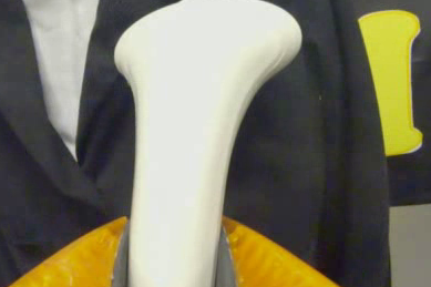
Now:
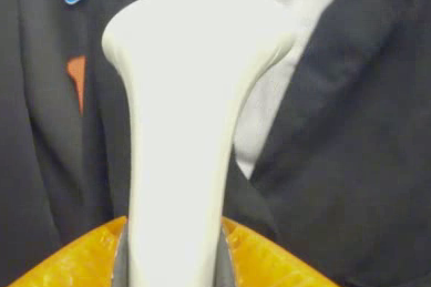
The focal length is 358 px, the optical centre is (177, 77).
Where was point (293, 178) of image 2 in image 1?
[110, 155]
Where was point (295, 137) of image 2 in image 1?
[97, 114]
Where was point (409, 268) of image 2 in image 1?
hidden
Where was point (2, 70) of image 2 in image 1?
out of view
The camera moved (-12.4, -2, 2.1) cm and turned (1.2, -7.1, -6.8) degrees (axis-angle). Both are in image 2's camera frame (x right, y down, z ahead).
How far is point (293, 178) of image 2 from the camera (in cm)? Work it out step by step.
In image 1: (110, 155)
Lens distortion: too large to triangulate
Estimated depth: about 27.3 cm
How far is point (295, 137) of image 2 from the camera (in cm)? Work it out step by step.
In image 1: (97, 114)
Lens distortion: too large to triangulate
Estimated depth: about 26.3 cm
